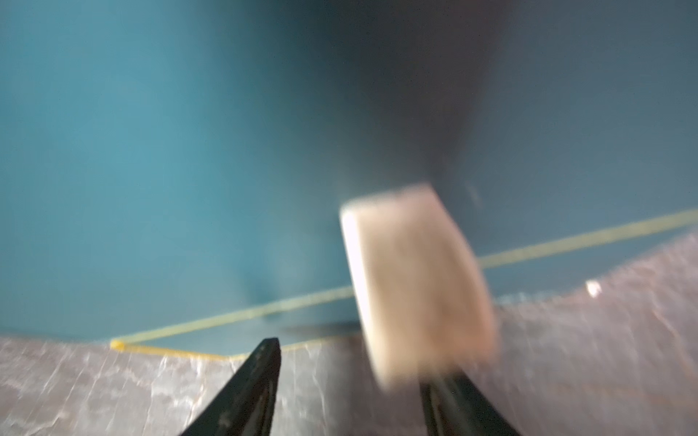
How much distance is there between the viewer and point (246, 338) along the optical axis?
0.384ft

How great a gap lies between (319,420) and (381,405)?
0.031 meters

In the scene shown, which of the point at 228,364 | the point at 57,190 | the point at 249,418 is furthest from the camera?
the point at 228,364

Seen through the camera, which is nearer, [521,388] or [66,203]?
[66,203]

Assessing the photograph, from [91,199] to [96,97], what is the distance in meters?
0.020

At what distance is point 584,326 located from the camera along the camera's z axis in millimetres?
118

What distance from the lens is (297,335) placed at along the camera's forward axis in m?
0.123

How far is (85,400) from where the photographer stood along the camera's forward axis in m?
0.145

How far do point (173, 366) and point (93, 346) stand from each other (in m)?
0.066

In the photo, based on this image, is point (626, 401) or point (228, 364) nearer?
point (626, 401)

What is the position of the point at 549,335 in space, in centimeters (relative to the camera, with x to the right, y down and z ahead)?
(9.9, 5.5, 11.9)

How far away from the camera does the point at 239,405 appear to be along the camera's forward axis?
0.209ft

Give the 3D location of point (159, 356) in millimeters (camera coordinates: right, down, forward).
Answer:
(-113, 82, 150)

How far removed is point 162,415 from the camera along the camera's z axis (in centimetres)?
13.3

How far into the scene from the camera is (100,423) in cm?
13.7

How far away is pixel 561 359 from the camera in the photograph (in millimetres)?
113

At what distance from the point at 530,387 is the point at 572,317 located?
0.130 ft
